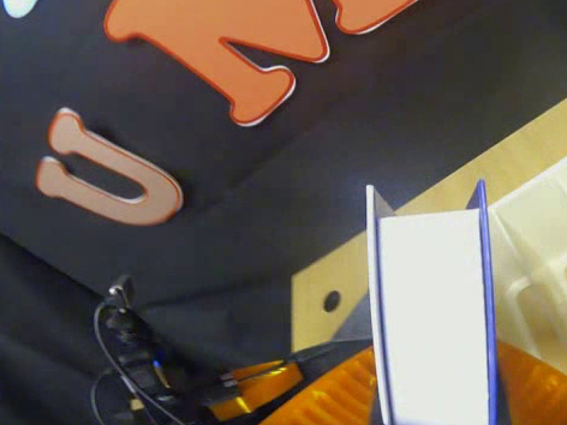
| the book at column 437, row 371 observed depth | 0.102 m. |
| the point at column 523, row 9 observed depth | 0.352 m. |
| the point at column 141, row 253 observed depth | 0.817 m. |
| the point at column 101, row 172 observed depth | 0.622 m. |
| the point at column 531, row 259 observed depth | 0.403 m. |
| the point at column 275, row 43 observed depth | 0.429 m. |
